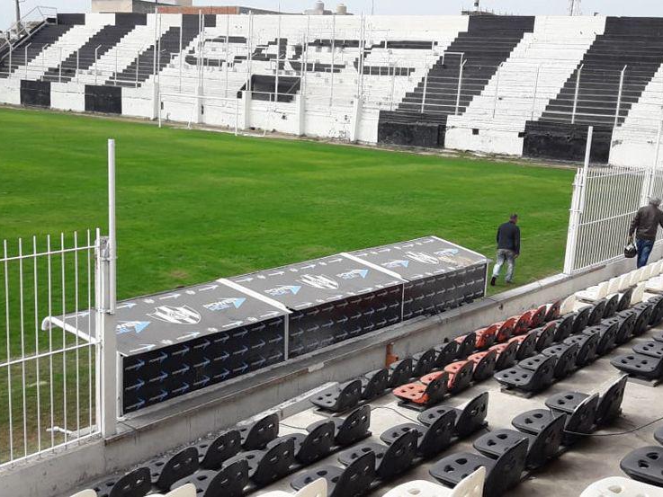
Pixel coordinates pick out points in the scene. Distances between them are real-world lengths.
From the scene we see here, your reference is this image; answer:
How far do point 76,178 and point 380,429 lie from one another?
708 inches

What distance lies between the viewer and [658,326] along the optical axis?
11985mm

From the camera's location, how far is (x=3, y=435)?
8085 millimetres

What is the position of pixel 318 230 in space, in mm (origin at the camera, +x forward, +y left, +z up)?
(18748, 299, 397)

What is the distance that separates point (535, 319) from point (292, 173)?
55.1 ft

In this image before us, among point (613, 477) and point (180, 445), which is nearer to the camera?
point (613, 477)

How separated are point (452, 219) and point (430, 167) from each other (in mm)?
11586

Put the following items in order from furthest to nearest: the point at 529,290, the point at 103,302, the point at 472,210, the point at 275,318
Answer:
the point at 472,210, the point at 529,290, the point at 275,318, the point at 103,302

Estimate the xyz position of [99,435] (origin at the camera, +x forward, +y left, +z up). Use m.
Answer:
(7.91, 2.17, -1.75)

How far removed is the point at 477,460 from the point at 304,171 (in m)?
23.0

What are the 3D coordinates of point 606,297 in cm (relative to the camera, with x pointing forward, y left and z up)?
(1405, -451, -81)

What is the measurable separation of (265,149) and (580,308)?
24223mm

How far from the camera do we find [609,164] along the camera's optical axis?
1350 inches

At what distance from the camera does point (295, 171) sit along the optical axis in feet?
95.2

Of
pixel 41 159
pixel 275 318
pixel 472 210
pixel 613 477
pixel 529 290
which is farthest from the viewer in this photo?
pixel 41 159

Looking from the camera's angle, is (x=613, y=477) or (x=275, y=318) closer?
(x=613, y=477)

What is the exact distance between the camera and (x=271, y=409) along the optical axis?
383 inches

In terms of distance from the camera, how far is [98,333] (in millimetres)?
7772

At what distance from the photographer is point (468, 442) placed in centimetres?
791

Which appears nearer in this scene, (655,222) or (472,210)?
(655,222)

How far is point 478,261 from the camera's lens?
1348 centimetres

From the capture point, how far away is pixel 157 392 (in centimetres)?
869

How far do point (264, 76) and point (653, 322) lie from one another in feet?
141
